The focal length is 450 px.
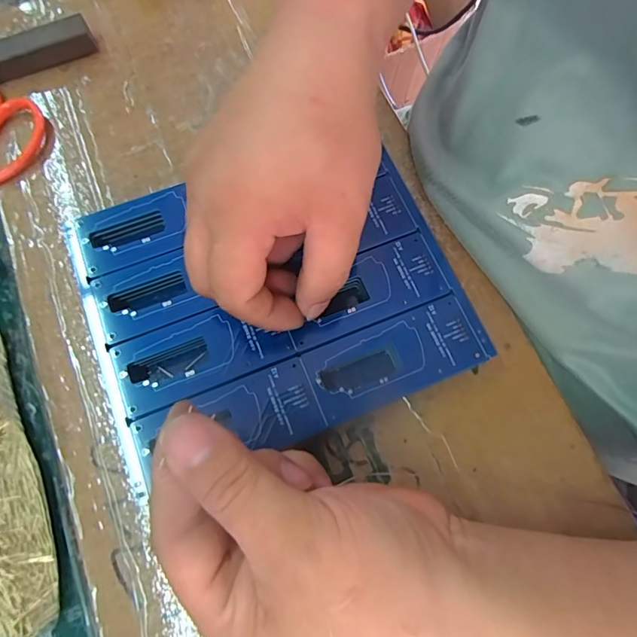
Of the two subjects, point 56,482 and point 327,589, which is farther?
point 56,482

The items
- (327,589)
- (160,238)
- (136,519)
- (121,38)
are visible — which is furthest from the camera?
(121,38)

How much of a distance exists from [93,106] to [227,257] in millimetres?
205

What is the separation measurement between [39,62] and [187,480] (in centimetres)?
31.2

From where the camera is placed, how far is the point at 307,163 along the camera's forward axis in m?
0.170

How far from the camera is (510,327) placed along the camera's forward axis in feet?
0.850

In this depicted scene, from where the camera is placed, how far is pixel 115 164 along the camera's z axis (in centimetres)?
28.9

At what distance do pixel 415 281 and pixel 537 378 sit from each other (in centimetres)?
8.7

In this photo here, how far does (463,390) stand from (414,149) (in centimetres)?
16.1

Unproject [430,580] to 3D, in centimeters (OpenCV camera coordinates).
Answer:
(3.5, 8.2, 14.0)

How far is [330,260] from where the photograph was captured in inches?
7.80

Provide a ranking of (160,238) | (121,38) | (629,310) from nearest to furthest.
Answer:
(629,310)
(160,238)
(121,38)

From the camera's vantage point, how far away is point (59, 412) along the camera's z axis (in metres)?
0.242

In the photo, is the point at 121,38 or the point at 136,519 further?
the point at 121,38

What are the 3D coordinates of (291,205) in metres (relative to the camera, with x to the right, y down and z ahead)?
(-0.011, -0.045, 0.176)

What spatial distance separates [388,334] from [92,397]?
164mm

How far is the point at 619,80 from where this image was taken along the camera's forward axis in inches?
7.67

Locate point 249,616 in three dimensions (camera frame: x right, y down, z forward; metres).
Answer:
(-0.022, 0.095, 0.142)

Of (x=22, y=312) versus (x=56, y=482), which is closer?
(x=56, y=482)

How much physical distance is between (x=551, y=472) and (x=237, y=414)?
0.547ft

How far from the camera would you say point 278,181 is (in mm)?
169

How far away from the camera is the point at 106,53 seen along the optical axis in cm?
31.7

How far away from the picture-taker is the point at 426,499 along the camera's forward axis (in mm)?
181
